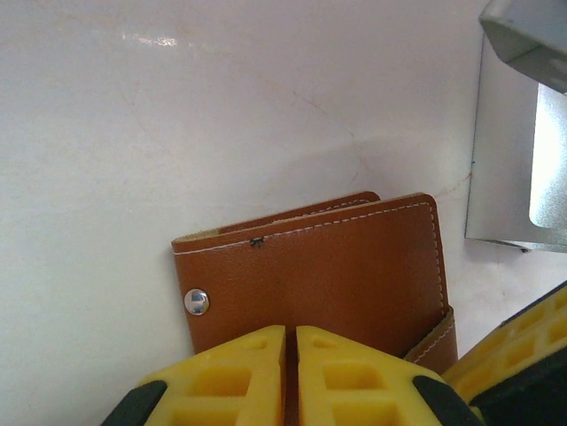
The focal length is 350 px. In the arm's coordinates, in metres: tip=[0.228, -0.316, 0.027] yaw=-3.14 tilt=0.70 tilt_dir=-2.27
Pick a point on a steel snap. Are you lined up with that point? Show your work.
Steel snap: pixel (196, 302)
Spot straight below the gripper: (269, 331)
Error right in the picture ≈ -0.025 m
Error up in the picture ≈ 0.013 m
Picture right, in the arm's axes = (cos(yaw), sin(yaw)) = (cos(-3.14), sin(-3.14)) = (-1.000, -0.002)
Picture up, in the arm's axes = (-sin(yaw), cos(yaw)) = (0.002, -1.000)
Move = error right × picture right + error up × picture up = -0.025 × (-1.000, -0.002) + 0.013 × (0.002, -1.000) = (0.025, -0.013) m
Goal = tip + move = (0.228, -0.316) + (0.025, -0.013) = (0.253, -0.329) m
Distance to move = √(0.025² + (-0.013)²) = 0.028 m
Lined up (within 0.02 m)? 0.028 ≥ 0.02, so no
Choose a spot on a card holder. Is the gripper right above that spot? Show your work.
Card holder: pixel (319, 266)
Spot straight below the gripper: (269, 331)
Error right in the picture ≈ 0.007 m
Error up in the picture ≈ 0.021 m
Picture right, in the arm's axes = (cos(yaw), sin(yaw)) = (cos(-3.14), sin(-3.14)) = (-1.000, -0.002)
Picture up, in the arm's axes = (-sin(yaw), cos(yaw)) = (0.002, -1.000)
Move = error right × picture right + error up × picture up = 0.007 × (-1.000, -0.002) + 0.021 × (0.002, -1.000) = (-0.007, -0.021) m
Goal = tip + move = (0.228, -0.316) + (-0.007, -0.021) = (0.221, -0.337) m
Distance to move = √((-0.007)² + (-0.021)²) = 0.022 m
Lined up (within 0.02 m)? 0.022 ≥ 0.02, so no
